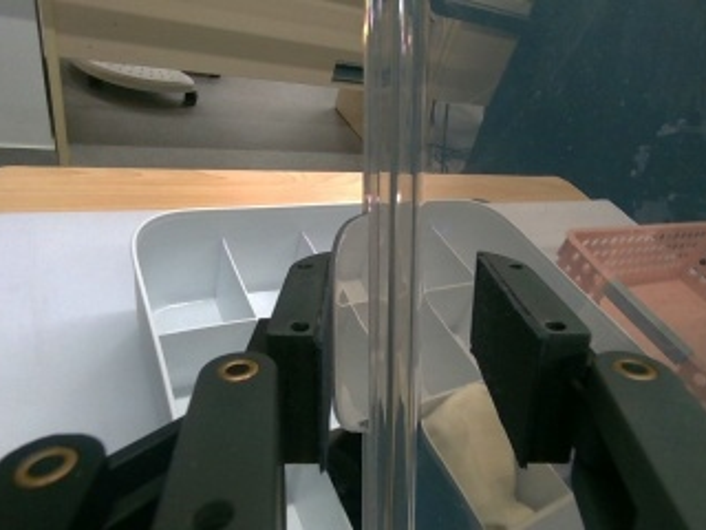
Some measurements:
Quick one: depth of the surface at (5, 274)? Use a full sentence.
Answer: The distance between the lens and the surface at (5, 274) is 32.6 centimetres.
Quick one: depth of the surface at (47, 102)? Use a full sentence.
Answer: The distance between the lens and the surface at (47, 102) is 123.5 centimetres.
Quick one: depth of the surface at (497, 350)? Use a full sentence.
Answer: The distance between the lens and the surface at (497, 350) is 8.8 centimetres.
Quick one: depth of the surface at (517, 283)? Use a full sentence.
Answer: The distance between the lens and the surface at (517, 283) is 8.9 centimetres.
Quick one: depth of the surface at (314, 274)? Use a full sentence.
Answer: The distance between the lens and the surface at (314, 274) is 9.5 centimetres.
